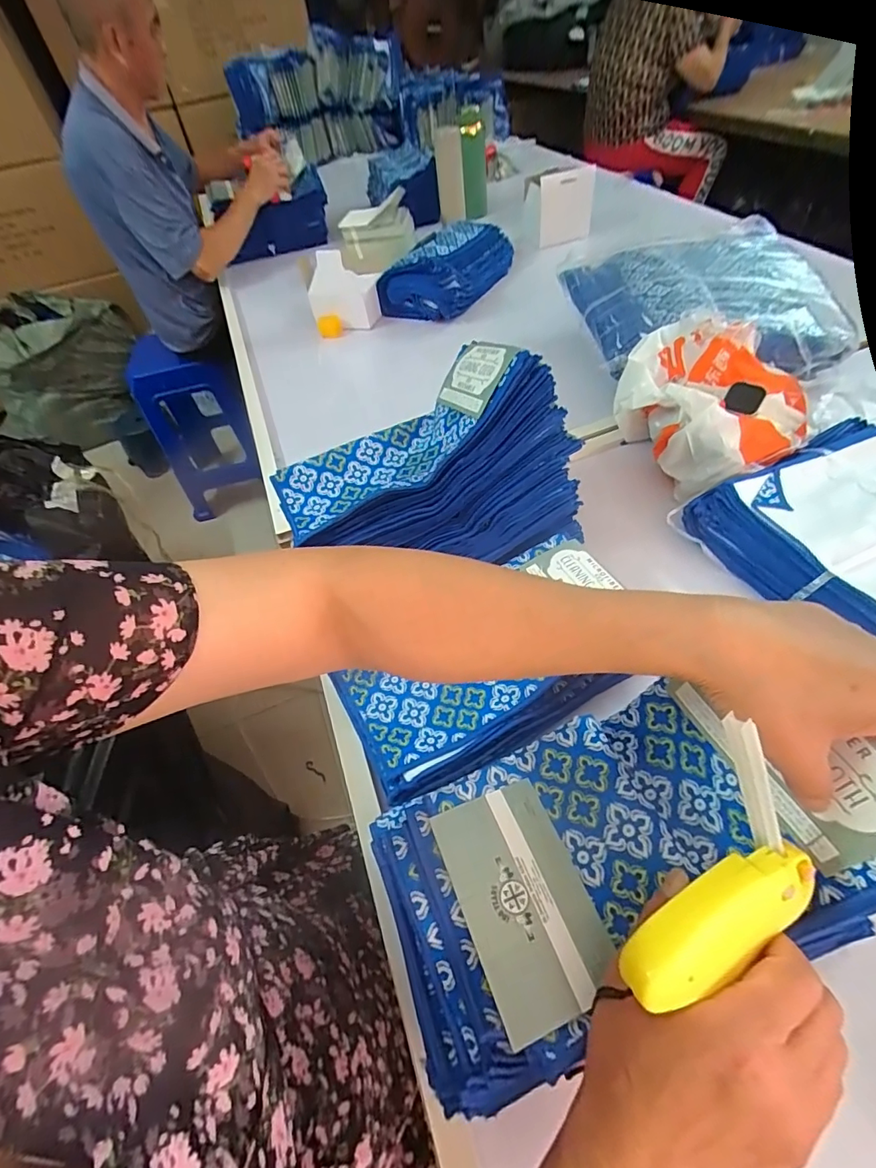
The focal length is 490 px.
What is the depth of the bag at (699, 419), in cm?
63.7
